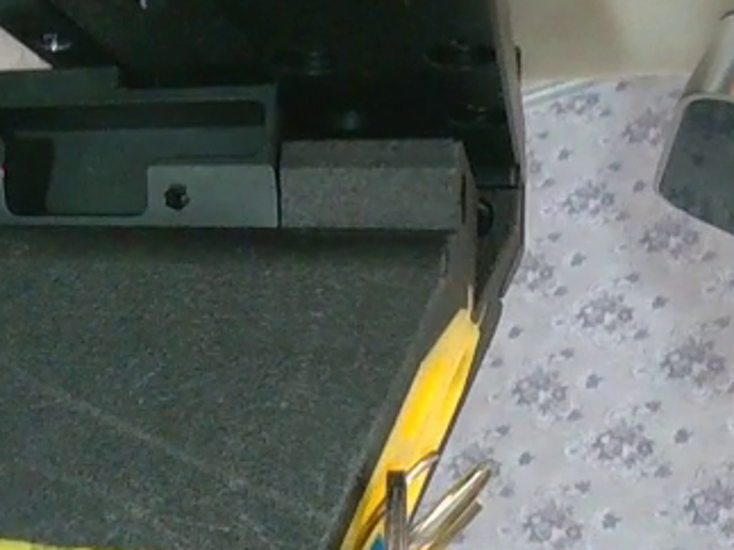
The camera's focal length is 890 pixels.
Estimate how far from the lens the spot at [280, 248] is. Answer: 89 millimetres
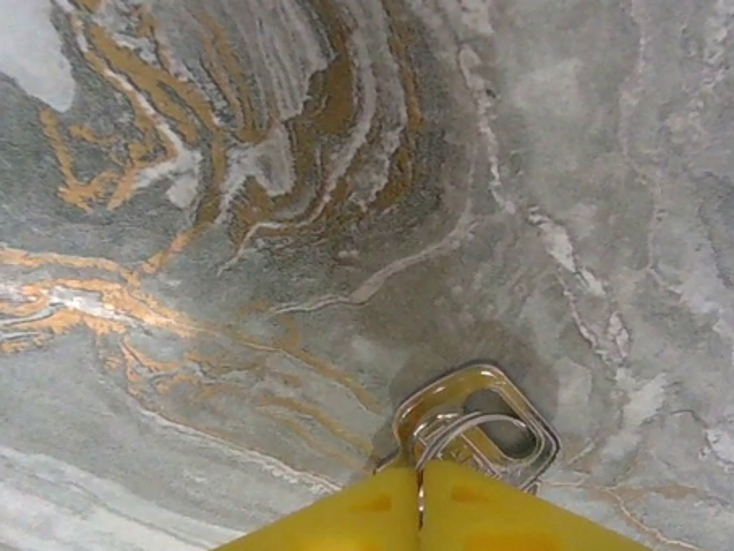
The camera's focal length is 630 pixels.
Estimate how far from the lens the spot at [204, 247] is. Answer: 87 millimetres
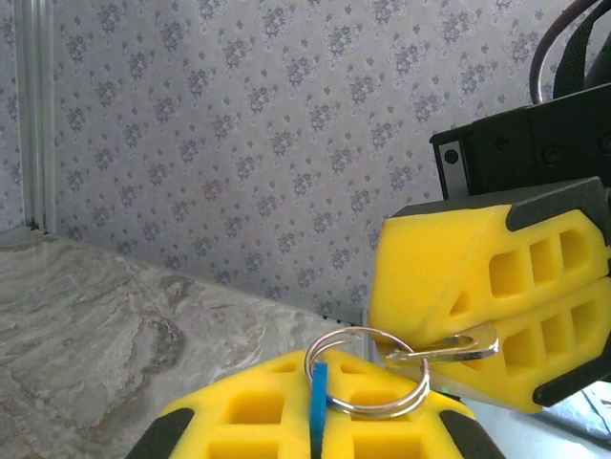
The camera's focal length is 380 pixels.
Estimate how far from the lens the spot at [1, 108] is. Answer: 667 millimetres
